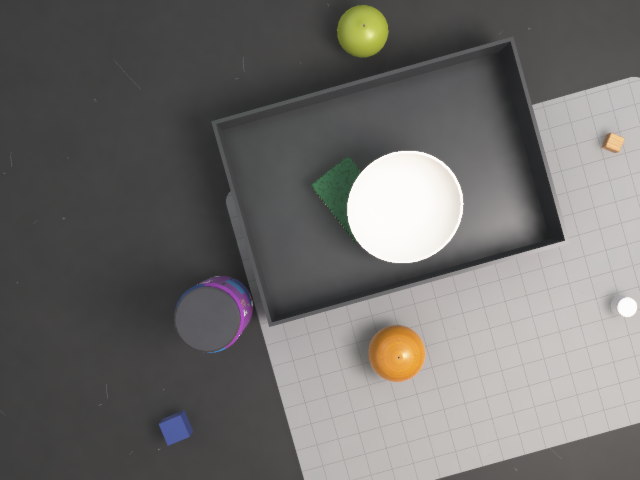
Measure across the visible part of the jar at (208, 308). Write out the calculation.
True span ≈ 7.8 cm
Edge pixels: (189, 289), (237, 337)
Span in the image = √((237 − 189)² + (337 − 289)²) = 68 px
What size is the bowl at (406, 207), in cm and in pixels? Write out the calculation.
True span ≈ 14.0 cm
Edge pixels: (348, 207), (462, 207)
Span in the image = 462 − 348 = 114 px
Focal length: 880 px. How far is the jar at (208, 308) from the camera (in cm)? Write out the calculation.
Depth = focal length × true span ÷ span in the image = 880 × 7.8 ÷ 68 = 100.9 cm
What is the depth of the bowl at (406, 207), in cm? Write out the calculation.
Depth = focal length × true span ÷ span in the image = 880 × 14.0 ÷ 114 = 108.1 cm
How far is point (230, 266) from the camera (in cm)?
114.3
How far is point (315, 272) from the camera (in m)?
1.138
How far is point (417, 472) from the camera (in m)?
1.147
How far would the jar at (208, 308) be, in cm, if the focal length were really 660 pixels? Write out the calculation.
Depth = focal length × true span ÷ span in the image = 660 × 7.8 ÷ 68 = 75.7 cm
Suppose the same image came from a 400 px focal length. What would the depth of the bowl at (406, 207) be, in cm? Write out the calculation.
Depth = focal length × true span ÷ span in the image = 400 × 14.0 ÷ 114 = 49.1 cm
